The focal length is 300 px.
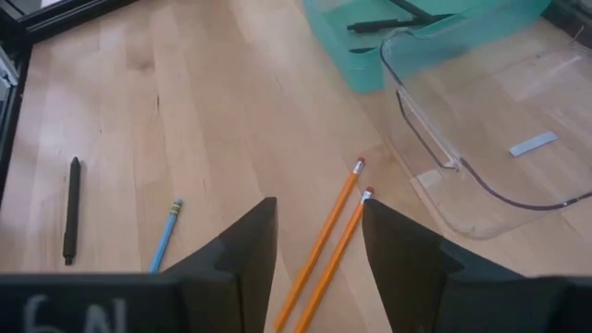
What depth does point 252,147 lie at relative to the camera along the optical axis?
1.132 ft

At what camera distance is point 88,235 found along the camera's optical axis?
334 millimetres

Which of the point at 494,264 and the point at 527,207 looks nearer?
the point at 494,264

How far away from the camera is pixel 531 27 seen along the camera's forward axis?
1.132 feet

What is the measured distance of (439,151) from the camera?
207 millimetres

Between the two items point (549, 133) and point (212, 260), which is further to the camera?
point (549, 133)

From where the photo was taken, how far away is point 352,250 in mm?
268

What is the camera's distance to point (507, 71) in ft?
1.06

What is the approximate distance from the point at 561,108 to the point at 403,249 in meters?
0.33

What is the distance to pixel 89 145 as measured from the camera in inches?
15.88

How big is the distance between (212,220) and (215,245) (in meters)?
0.25

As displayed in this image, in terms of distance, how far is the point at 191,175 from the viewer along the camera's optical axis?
344mm

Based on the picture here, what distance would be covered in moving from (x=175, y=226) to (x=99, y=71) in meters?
0.33

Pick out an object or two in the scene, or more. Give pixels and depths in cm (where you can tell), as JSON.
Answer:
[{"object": "orange pencils", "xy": [316, 248], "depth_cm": 27.2}, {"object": "clear bin", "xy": [489, 120]}]

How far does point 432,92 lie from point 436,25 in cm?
7.2

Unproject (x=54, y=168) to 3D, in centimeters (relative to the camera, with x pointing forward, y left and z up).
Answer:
(39.6, 32.1, -0.2)

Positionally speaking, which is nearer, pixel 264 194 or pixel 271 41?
pixel 264 194

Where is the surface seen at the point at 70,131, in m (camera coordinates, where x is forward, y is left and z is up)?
(0.425, 0.321, 0.050)
